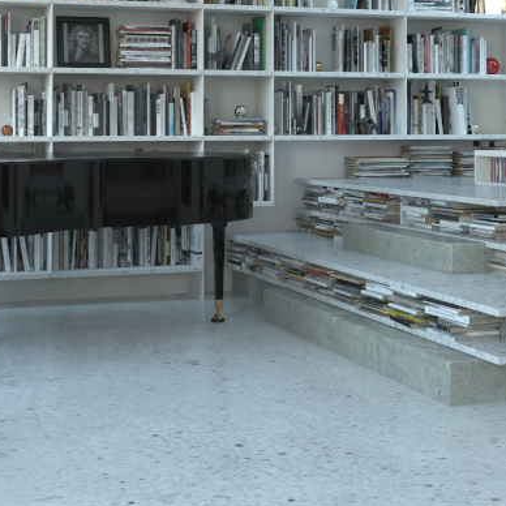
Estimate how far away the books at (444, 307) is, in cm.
428.3
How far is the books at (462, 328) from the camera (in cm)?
428.0
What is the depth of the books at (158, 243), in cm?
651.2
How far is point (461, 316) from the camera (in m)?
4.272
